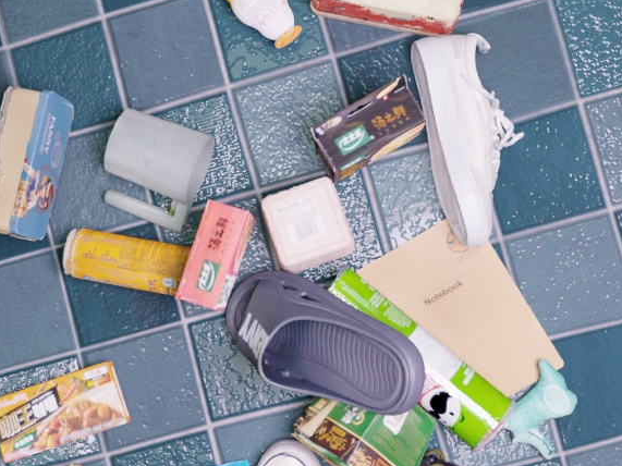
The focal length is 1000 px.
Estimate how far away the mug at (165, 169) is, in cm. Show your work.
Edges: (105, 147), (203, 182)
Physical size across the view ≈ 11.9 cm
Apparent size = √((203 - 105)² + (182 - 147)²) = 104 px
Distance from the camera = focal length × physical size / apparent size = 1000 × 11.9 / 104 = 114.4 cm
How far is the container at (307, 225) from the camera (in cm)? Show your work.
Edges: (292, 187), (319, 265)
Physical size across the view ≈ 9.1 cm
Apparent size = √((319 - 292)² + (265 - 187)²) = 83 px
Distance from the camera = focal length × physical size / apparent size = 1000 × 9.1 / 83 = 109.6 cm
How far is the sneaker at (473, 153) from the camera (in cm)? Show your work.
Edges: (446, 35), (487, 243)
Physical size across the view ≈ 23.3 cm
Apparent size = √((487 - 446)² + (243 - 35)²) = 212 px
Distance from the camera = focal length × physical size / apparent size = 1000 × 23.3 / 212 = 109.9 cm
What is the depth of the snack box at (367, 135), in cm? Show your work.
Edges: (321, 157), (417, 102)
Physical size across the view ≈ 12.1 cm
Apparent size = √((417 - 321)² + (157 - 102)²) = 111 px
Distance from the camera = focal length × physical size / apparent size = 1000 × 12.1 / 111 = 109.0 cm
